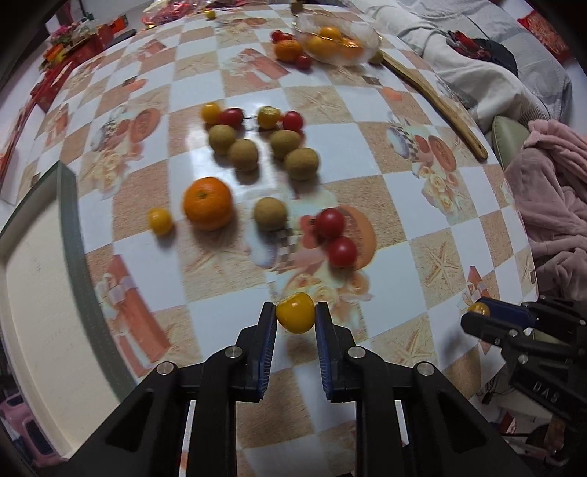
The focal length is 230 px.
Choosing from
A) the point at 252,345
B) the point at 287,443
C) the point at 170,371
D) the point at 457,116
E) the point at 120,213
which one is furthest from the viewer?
the point at 457,116

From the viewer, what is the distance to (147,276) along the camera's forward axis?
15.3cm

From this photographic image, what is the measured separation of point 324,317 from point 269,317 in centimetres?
2.7

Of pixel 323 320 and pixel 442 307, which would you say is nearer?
pixel 323 320

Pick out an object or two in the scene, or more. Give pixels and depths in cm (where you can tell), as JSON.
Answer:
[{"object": "bright yellow tomato", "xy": [295, 317], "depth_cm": 11.7}, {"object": "glass bowl", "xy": [336, 41]}]

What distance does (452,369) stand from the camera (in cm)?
16.5

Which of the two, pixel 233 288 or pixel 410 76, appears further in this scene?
pixel 410 76

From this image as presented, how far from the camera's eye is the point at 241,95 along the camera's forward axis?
0.654 feet

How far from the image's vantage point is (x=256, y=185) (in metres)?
0.180

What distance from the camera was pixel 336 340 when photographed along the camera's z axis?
86 mm

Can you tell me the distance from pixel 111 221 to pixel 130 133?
0.106 meters

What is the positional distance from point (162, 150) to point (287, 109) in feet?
0.434

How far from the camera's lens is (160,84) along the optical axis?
194 mm

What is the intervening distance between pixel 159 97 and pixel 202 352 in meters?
0.280

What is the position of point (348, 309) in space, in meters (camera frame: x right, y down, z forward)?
(0.041, 0.046, 0.168)

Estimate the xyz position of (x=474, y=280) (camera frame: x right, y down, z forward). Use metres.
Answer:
(0.194, 0.033, 0.189)

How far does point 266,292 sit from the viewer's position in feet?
0.537

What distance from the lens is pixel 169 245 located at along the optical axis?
16.1 centimetres
